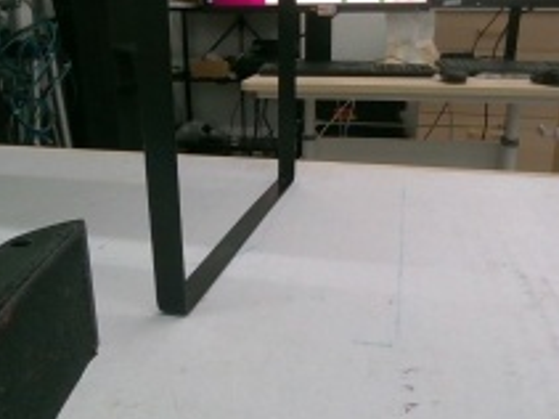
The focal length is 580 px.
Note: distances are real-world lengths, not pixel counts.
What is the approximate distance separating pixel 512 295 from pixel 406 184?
0.545 ft

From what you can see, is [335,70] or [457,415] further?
[335,70]

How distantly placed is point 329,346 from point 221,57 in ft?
10.320

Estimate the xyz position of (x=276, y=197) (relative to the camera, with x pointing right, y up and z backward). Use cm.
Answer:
(-0.1, 0.8, -37.1)

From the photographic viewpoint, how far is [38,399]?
0.078m

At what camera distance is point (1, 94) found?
207.1 centimetres

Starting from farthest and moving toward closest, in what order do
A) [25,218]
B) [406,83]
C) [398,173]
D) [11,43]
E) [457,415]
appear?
[11,43]
[406,83]
[398,173]
[25,218]
[457,415]

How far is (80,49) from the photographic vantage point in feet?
7.862

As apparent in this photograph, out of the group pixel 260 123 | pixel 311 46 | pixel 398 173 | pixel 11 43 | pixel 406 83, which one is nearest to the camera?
pixel 398 173

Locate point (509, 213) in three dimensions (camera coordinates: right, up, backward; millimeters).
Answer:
(138, -2, -340)

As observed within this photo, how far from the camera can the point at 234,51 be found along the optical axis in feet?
10.791

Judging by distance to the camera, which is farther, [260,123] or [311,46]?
[260,123]

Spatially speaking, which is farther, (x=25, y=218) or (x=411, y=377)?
(x=25, y=218)

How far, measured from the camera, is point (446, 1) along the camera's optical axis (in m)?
1.498

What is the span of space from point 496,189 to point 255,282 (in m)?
0.211

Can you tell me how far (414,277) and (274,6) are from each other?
1422mm

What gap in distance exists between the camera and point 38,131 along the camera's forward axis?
2.277m

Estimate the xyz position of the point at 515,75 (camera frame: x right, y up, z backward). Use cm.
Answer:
(54.5, 30.9, -130.9)

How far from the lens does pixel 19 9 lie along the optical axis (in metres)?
2.309

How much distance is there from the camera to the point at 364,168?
43.9 cm

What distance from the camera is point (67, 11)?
2377 millimetres

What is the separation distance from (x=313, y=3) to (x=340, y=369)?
1.464m

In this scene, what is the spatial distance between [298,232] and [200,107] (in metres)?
3.223
